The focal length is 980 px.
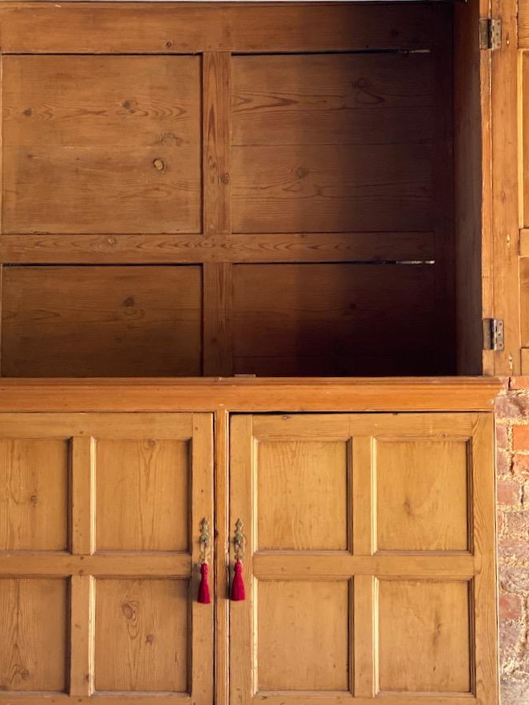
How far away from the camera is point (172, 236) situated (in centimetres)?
333

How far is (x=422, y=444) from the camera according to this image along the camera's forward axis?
9.42 feet

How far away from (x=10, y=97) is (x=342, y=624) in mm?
2039

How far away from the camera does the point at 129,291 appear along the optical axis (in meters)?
3.35

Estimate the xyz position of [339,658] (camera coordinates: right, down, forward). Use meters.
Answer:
(0.21, 0.87, 2.86)

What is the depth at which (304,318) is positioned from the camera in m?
3.37

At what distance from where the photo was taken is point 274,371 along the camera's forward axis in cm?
336

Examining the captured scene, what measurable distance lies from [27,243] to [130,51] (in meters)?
0.75

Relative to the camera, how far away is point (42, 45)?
3318 millimetres

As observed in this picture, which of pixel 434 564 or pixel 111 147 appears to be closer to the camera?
pixel 434 564

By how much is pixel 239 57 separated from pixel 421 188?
77 centimetres

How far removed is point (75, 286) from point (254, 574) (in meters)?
1.17

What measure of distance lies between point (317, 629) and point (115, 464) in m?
0.75

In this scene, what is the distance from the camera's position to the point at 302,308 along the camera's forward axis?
3.37 m

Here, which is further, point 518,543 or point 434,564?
point 518,543

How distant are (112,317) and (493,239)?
1293 millimetres

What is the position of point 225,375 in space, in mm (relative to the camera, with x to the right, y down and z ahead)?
(-132, 78, 3324)

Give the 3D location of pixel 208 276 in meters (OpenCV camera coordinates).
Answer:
(-0.19, -0.26, 3.34)

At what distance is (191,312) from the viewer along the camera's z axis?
3.35m

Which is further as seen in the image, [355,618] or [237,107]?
[237,107]

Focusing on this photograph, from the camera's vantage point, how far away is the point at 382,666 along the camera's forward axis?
286cm
